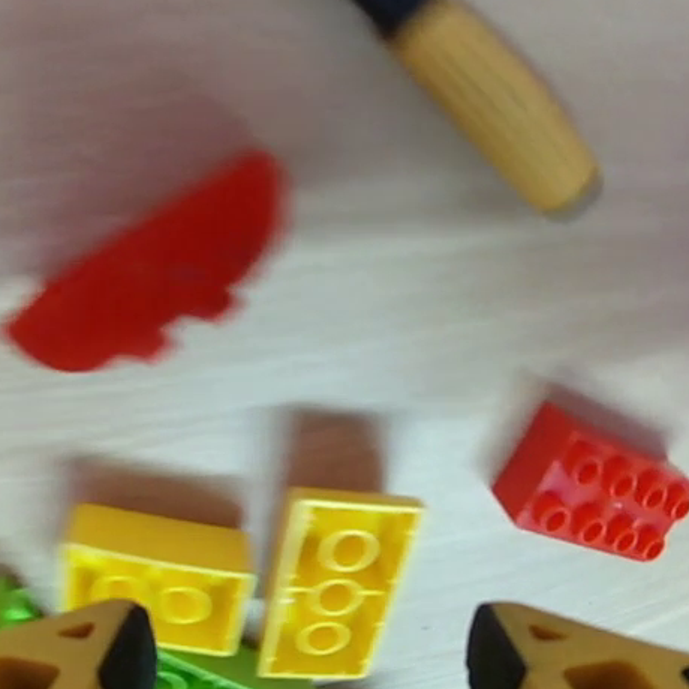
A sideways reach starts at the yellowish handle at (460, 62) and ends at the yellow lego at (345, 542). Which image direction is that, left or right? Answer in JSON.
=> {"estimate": "left"}
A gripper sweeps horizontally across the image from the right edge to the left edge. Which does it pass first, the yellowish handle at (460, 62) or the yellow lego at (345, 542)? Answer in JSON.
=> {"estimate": "the yellowish handle"}
